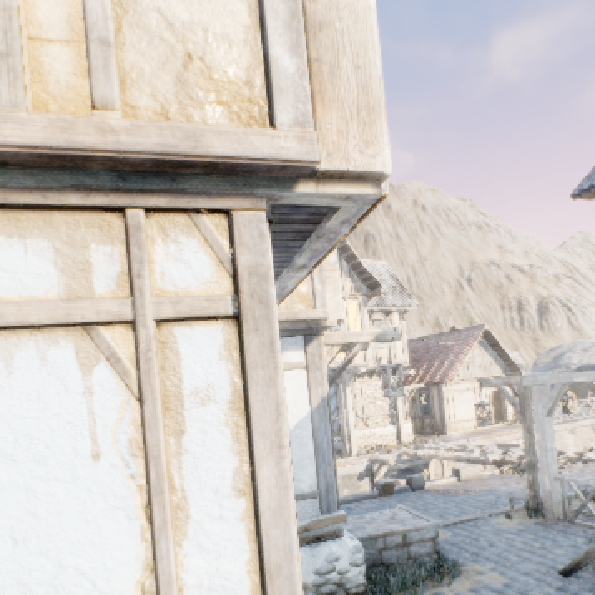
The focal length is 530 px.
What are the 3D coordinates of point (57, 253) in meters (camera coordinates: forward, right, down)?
(2.27, -0.92, -0.15)

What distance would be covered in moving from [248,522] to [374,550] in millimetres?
6448

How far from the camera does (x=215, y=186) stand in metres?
2.36

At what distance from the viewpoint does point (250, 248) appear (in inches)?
94.5

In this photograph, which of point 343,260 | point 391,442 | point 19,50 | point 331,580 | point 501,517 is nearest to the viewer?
point 19,50

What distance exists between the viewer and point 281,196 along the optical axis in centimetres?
247

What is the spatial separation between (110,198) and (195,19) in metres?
0.79

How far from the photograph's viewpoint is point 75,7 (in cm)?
228

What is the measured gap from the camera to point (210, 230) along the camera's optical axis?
242cm

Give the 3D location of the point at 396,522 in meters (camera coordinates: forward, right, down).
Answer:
(8.37, 1.67, 3.81)

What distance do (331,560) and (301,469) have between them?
50.9 inches

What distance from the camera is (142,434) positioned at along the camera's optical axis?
2.19 m

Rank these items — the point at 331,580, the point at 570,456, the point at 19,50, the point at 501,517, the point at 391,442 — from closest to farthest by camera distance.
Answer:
the point at 19,50 → the point at 331,580 → the point at 501,517 → the point at 570,456 → the point at 391,442

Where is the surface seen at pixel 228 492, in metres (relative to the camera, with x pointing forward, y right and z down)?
(2.21, -0.29, 0.84)

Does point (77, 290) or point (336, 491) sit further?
point (336, 491)

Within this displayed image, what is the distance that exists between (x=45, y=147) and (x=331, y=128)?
3.59 feet

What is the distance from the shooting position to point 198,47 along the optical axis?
7.74ft

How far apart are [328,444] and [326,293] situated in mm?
2109

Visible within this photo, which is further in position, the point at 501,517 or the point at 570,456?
the point at 570,456

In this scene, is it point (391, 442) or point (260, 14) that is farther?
point (391, 442)

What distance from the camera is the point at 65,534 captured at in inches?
81.2

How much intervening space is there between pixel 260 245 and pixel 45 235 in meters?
0.83

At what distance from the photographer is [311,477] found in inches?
281
